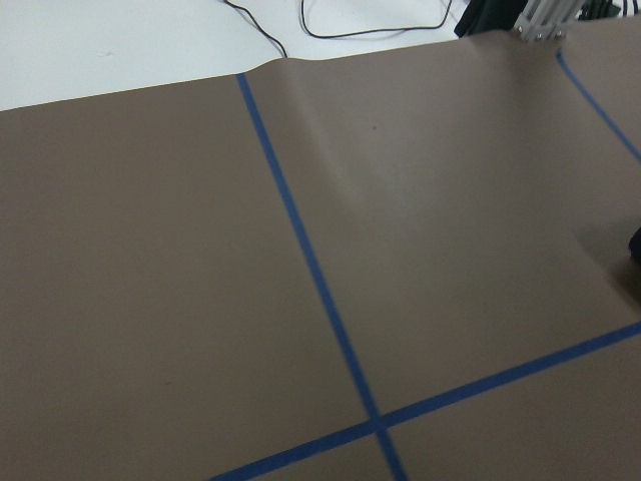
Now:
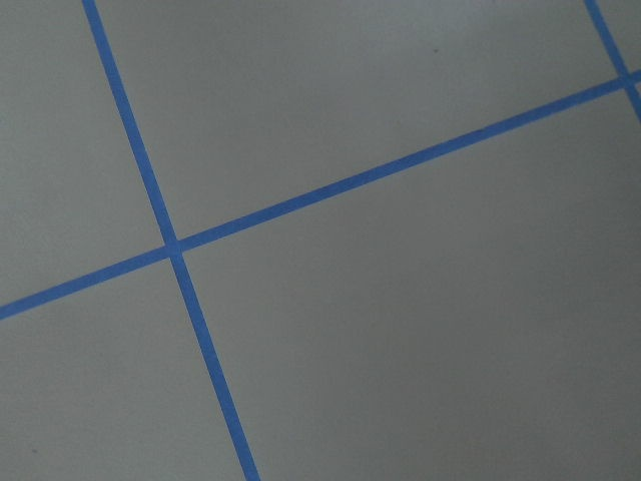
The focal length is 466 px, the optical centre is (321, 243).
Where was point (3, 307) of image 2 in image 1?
out of view
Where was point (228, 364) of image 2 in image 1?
out of view
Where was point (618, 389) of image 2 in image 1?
out of view
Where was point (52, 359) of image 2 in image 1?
out of view
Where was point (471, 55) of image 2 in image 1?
[201, 389]
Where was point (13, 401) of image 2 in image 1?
out of view
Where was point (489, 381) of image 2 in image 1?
out of view
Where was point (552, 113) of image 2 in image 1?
[282, 465]
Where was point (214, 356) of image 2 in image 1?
out of view
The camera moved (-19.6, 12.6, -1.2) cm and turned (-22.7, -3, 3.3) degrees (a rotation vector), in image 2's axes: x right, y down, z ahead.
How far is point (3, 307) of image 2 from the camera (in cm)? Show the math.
Match in image 1: out of view, so can't triangulate
Depth by eye ≈ 35.8 cm
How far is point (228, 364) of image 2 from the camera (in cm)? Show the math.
Match in image 1: out of view, so can't triangulate
Depth by eye ≈ 35.8 cm
